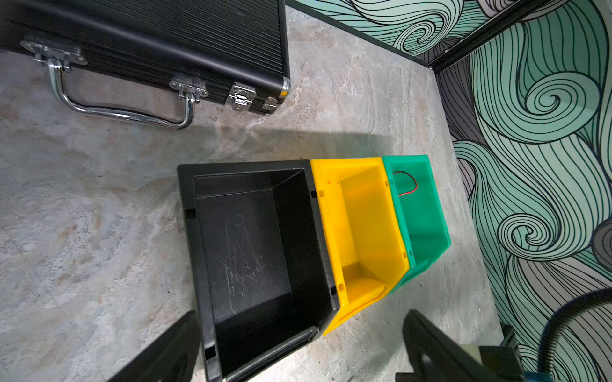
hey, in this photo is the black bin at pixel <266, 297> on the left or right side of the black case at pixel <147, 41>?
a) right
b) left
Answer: a
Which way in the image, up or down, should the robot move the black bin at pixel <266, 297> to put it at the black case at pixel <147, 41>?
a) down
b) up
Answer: b
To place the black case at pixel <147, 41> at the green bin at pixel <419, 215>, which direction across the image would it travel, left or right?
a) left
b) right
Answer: b
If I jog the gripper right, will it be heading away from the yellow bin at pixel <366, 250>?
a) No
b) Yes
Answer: a
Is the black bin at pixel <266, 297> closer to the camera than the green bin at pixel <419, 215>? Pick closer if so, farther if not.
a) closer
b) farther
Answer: a
